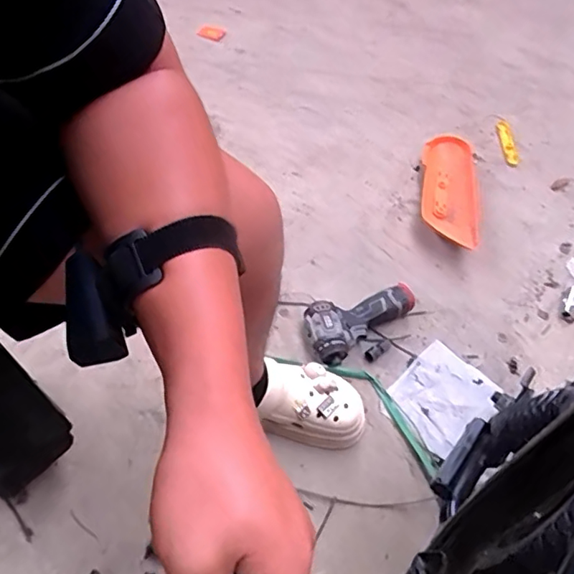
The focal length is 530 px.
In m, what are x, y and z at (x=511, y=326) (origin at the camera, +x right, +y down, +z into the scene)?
(0.443, 0.078, 1.049)

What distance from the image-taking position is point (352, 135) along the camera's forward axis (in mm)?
1287

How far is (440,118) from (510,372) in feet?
2.372

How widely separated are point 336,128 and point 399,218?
0.999 ft

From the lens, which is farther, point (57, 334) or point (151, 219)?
point (57, 334)

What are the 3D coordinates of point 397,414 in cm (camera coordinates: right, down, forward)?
(18.8, 21.8, 91.1)

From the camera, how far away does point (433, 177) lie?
1.218 meters

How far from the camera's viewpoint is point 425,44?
1.445 metres

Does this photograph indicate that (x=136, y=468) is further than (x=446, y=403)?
No

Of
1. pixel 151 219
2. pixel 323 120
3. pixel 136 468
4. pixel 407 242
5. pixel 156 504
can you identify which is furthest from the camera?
pixel 323 120

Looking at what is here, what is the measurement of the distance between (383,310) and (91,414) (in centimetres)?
53.2

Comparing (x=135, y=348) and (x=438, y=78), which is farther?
(x=438, y=78)

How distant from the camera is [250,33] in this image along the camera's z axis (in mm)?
1523

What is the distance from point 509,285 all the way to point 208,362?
95.4cm

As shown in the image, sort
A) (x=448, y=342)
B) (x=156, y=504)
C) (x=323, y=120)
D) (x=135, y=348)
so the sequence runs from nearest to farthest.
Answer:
(x=156, y=504), (x=135, y=348), (x=448, y=342), (x=323, y=120)

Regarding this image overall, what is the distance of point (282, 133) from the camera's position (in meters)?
1.308

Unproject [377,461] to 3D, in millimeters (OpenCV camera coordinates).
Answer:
(150, 289, 881)

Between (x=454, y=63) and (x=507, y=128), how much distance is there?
0.836 feet

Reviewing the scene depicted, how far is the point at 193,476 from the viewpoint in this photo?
0.251 metres

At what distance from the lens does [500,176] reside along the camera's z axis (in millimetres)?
1245

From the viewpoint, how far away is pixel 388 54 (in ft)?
4.692

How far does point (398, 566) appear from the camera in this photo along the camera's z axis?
786 mm

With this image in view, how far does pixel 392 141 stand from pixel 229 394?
1123 millimetres
